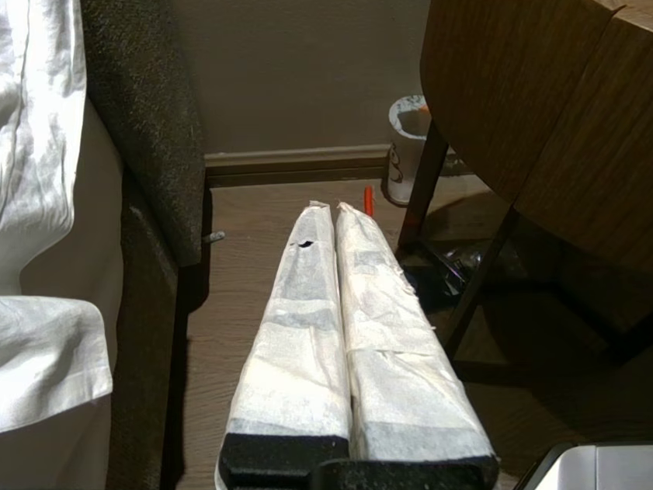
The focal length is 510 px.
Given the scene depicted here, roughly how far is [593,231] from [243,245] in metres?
0.68

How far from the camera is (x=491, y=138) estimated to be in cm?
37.3

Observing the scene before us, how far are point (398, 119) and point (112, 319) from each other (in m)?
0.60

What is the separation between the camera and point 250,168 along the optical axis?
3.262 ft

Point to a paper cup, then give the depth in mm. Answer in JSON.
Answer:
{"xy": [408, 146], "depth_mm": 873}

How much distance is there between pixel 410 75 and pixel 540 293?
434 millimetres

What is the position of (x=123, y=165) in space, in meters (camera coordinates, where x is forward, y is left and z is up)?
(0.555, 0.230, 0.090)

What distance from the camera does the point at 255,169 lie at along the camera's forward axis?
1.00m

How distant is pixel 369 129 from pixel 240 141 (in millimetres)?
238

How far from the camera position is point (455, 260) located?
88.2cm

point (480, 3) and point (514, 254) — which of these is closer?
point (480, 3)

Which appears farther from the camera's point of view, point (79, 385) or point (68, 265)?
point (68, 265)

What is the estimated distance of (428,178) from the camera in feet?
2.35

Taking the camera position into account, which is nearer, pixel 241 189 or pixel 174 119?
pixel 174 119

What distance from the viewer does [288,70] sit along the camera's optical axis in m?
0.80

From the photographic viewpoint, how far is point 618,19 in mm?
256

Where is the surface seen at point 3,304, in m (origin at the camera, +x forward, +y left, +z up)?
(0.230, 0.155, -0.029)

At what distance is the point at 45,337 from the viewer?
0.24 metres
